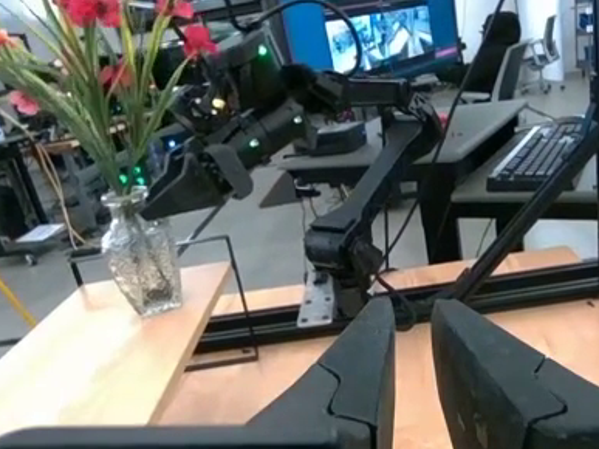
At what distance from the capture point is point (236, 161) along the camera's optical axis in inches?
18.99

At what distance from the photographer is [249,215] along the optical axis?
4.064 metres

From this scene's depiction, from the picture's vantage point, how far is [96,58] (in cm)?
46.0

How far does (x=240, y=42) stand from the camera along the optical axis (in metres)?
0.513

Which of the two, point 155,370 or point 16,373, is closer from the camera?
point 155,370

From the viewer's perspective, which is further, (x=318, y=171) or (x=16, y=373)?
(x=318, y=171)

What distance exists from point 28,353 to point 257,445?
0.551 metres

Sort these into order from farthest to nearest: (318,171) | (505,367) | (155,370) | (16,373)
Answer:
1. (318,171)
2. (16,373)
3. (155,370)
4. (505,367)

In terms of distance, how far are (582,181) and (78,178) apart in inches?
172.26

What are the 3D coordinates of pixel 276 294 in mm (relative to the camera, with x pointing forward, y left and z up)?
(829, 35, -115)

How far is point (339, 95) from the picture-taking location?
0.595 m

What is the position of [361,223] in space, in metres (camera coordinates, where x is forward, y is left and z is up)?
(0.674, -0.085, 0.001)

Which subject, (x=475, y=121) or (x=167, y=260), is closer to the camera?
(x=167, y=260)

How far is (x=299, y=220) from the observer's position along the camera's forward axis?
3.744 m

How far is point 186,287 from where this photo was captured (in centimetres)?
58.8

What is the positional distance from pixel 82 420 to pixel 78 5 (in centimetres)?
32.7

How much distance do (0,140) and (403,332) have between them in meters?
4.005

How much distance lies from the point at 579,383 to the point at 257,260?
313.5cm

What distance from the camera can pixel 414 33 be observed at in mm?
1284

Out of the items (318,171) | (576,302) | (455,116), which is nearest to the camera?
(576,302)

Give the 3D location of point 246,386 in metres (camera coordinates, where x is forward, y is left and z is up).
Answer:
(0.632, 0.063, -0.200)

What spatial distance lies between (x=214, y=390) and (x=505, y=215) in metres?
0.583

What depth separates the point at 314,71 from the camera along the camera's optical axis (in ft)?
1.872
